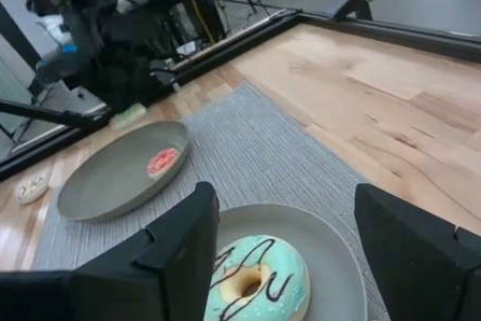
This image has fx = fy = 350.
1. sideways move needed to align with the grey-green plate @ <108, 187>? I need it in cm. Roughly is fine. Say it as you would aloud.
twenty-one centimetres to the left
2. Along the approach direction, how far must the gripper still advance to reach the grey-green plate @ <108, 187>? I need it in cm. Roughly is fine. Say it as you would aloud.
thirty-two centimetres
